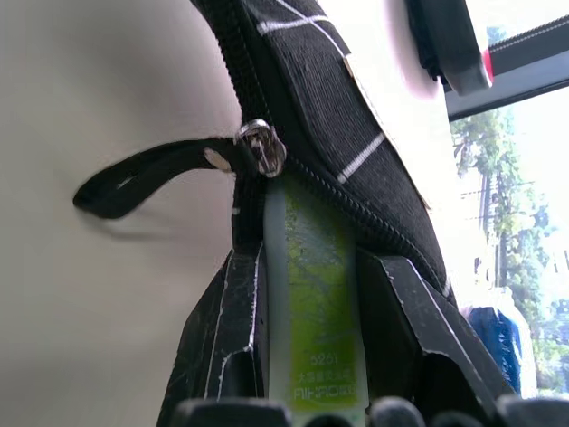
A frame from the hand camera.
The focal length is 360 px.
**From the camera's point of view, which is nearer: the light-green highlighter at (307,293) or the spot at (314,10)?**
Of the light-green highlighter at (307,293) and the spot at (314,10), the lower depth value goes to the light-green highlighter at (307,293).

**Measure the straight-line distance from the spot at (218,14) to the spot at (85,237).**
The distance separating the spot at (218,14) and the spot at (85,237) is roughly 76 mm.

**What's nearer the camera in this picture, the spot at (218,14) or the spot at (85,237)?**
Comparing how far the spot at (218,14) and the spot at (85,237) are from the camera, the nearer is the spot at (218,14).

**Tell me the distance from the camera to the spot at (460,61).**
The distance between the camera and the spot at (460,61) comes out to 443 mm.

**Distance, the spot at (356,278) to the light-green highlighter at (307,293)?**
In the real scene, the spot at (356,278) and the light-green highlighter at (307,293) are separated by 13 mm, point to point.

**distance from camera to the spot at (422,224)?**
Looking through the camera, the spot at (422,224) is about 95 mm away.

